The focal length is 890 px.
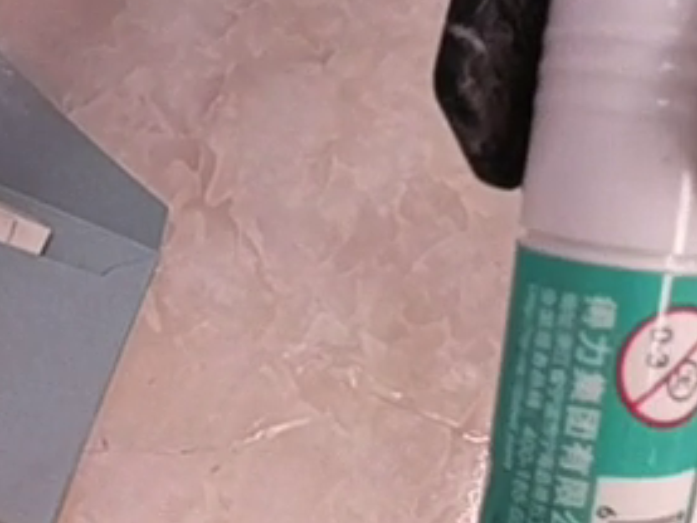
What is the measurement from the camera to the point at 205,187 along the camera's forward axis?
33.6cm

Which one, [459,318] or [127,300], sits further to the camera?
[459,318]

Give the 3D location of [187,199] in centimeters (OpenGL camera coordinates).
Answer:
(-6.1, 2.2, -33.1)

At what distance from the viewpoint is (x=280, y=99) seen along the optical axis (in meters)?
0.365

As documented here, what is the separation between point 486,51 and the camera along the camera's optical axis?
0.243 ft

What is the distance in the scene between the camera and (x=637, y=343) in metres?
0.068

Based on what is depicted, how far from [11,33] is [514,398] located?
322mm

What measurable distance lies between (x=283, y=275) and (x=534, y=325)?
260 millimetres

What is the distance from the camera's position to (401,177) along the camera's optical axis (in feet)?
1.198

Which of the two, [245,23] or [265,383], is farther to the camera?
[245,23]

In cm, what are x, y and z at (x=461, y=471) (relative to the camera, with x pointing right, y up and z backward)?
(3.9, -7.6, -31.4)

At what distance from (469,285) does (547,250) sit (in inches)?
11.07

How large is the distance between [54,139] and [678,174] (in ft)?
0.883

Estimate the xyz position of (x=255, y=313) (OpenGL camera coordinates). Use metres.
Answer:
(-0.033, -0.019, -0.319)

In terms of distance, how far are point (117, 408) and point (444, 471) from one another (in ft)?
0.377

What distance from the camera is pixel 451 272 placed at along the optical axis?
13.81 inches

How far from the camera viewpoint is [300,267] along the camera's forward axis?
13.09 inches

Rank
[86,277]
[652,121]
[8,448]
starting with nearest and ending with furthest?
1. [652,121]
2. [8,448]
3. [86,277]

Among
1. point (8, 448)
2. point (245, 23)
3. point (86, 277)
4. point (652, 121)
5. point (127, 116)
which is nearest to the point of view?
point (652, 121)

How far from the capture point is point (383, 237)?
13.75 inches

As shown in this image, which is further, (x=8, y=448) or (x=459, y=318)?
(x=459, y=318)

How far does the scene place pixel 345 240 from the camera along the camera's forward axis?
0.344 metres
